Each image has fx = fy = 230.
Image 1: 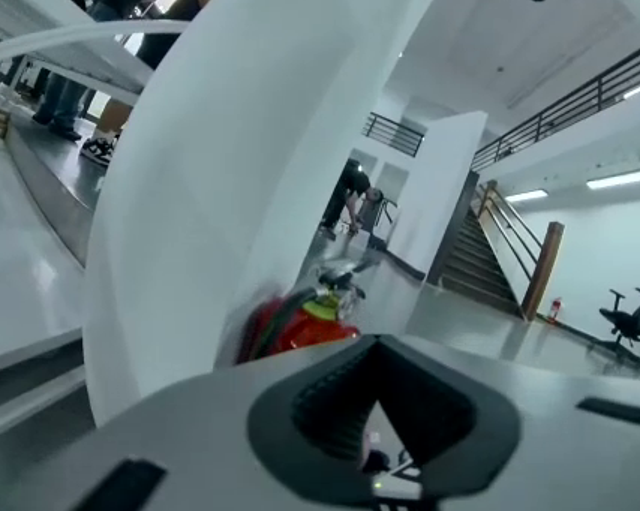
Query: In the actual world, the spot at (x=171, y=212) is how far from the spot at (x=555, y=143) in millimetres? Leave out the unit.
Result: 3970
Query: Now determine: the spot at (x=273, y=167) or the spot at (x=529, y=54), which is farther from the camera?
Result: spot at (x=529, y=54)
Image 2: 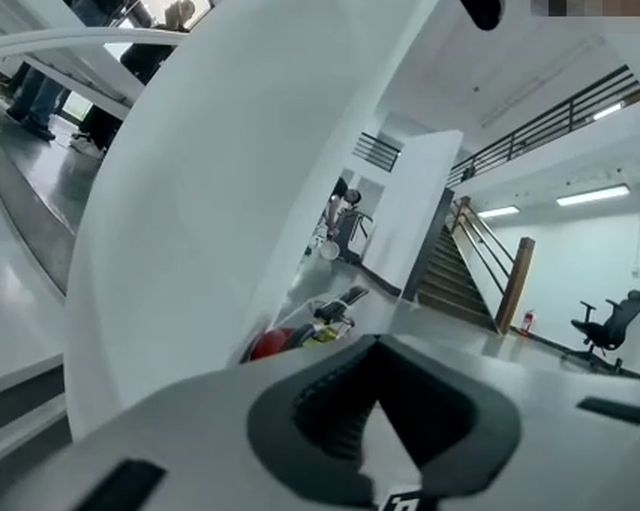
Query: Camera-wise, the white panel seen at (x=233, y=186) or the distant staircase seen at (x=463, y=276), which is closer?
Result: white panel
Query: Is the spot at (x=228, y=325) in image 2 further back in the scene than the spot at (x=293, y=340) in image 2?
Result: No
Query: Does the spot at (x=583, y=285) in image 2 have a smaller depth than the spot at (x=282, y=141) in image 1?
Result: No
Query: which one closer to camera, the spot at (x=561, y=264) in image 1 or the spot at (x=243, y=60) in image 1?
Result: spot at (x=243, y=60) in image 1
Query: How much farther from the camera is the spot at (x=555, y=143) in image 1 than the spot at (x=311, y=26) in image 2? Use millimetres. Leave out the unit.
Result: 1624
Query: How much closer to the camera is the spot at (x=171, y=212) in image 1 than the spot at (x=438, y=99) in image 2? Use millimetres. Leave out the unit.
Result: 4443
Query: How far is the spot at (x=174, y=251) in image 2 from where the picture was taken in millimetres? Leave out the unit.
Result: 186
